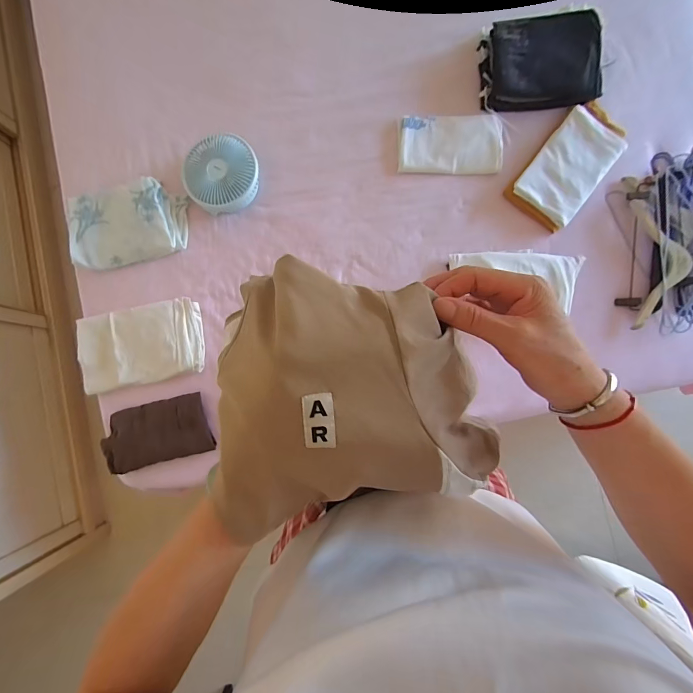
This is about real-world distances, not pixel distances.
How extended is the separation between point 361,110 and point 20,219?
1280 mm

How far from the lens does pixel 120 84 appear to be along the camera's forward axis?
95.9 centimetres

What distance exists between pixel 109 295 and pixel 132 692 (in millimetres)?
869

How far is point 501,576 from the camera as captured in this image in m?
0.22

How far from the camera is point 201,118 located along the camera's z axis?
37.61 inches

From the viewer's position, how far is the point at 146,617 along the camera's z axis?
0.859 ft

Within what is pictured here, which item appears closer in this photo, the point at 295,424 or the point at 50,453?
the point at 295,424

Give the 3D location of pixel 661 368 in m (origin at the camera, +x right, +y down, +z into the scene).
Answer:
(0.755, 0.055, 0.866)

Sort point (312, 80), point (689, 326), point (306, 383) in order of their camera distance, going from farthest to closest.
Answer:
point (312, 80), point (689, 326), point (306, 383)

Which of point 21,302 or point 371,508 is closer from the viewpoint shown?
point 371,508

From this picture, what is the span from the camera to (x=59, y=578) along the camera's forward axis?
135.4cm

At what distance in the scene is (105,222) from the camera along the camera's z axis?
35.27 inches

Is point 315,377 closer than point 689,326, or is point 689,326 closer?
point 315,377

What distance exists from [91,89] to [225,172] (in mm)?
463

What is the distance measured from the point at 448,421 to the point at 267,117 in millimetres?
975

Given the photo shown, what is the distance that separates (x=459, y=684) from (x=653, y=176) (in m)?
1.12

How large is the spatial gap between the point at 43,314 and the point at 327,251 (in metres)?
1.11

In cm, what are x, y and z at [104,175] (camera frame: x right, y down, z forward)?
(-60.8, -42.8, 90.8)

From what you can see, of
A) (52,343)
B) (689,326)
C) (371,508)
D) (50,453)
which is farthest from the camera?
(52,343)

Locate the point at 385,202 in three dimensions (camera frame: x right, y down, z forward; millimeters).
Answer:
(95, -351, 897)

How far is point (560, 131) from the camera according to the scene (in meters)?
0.87

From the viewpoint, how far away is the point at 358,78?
3.094ft

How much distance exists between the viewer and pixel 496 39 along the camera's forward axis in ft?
2.84
